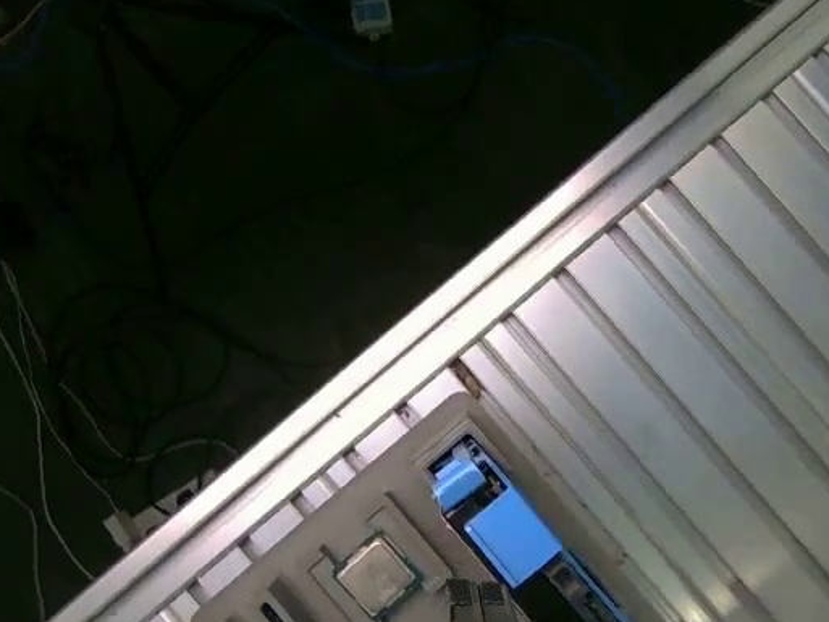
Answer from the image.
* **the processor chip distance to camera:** 14 inches.
